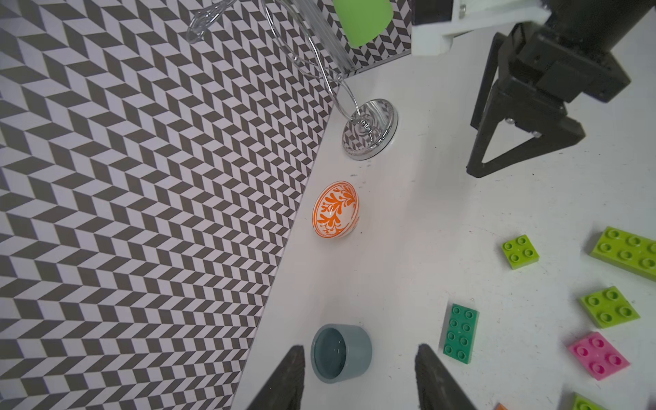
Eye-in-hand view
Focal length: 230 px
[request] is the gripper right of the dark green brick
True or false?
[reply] False
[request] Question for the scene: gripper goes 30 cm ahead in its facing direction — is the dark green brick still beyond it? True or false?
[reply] False
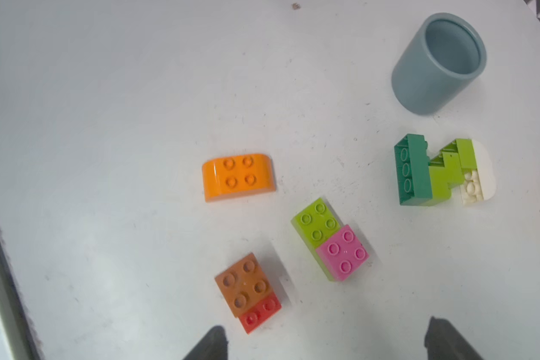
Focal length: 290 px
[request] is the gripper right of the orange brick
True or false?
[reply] True
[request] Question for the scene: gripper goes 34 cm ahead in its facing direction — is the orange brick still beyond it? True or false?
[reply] False
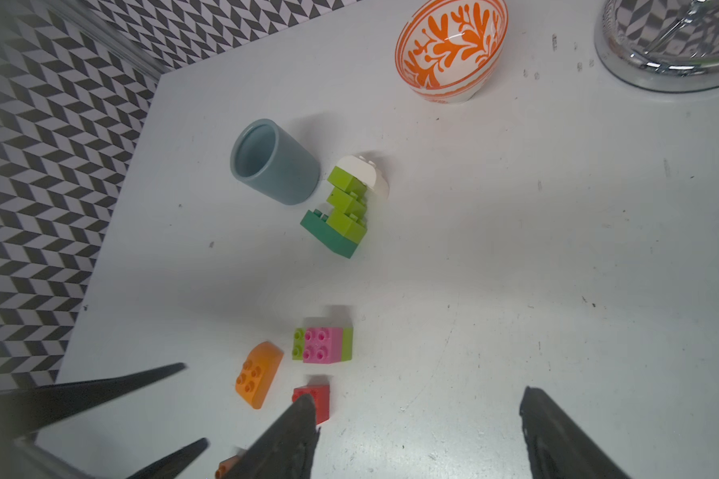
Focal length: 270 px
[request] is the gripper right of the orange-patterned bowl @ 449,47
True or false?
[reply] False
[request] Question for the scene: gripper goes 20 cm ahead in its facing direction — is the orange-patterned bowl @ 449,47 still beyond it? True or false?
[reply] True
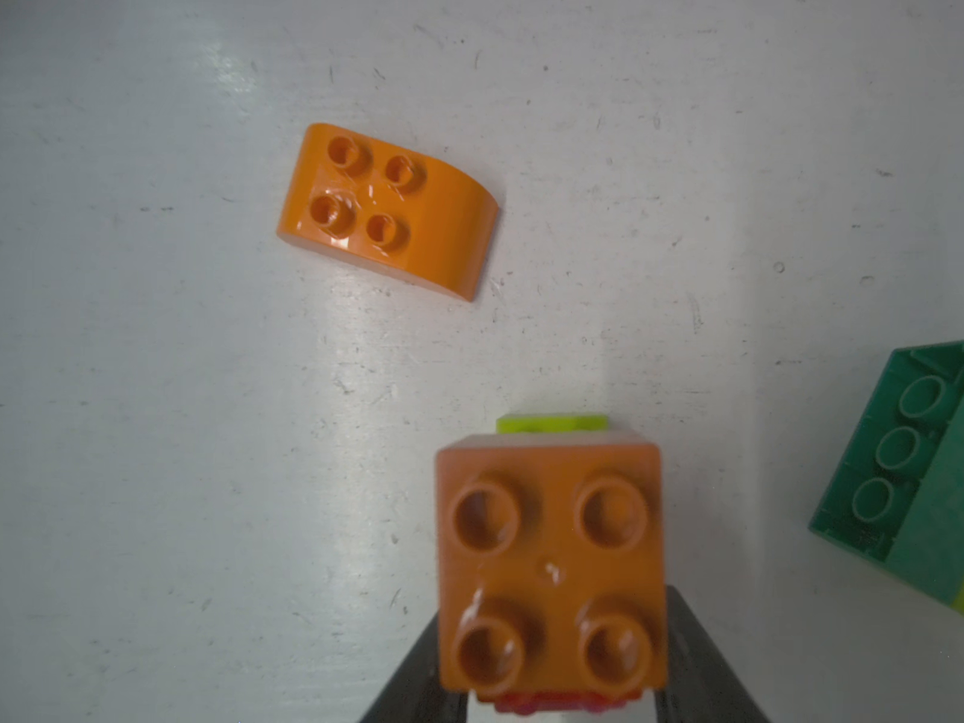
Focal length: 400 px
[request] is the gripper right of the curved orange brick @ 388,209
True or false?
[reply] True
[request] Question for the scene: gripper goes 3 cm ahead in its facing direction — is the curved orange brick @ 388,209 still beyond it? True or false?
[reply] True
